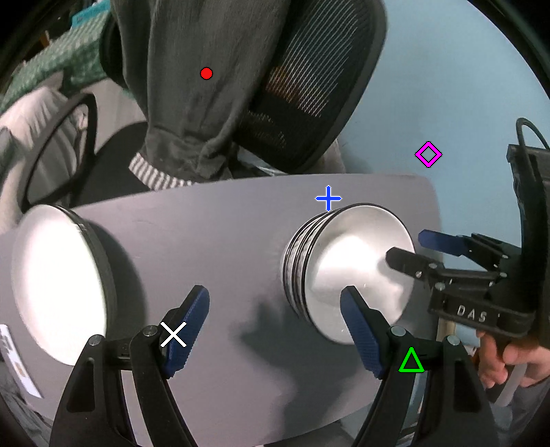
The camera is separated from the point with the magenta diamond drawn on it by 32.8 centimeters.
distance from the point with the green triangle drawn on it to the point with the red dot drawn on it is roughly 35.9 centimeters
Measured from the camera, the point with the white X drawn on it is 6.8 centimeters away.
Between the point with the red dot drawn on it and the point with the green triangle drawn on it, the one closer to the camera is the point with the green triangle drawn on it.
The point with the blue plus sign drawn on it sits 23.8 centimeters from the camera.
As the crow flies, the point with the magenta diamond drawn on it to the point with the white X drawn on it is 48.3 centimeters.
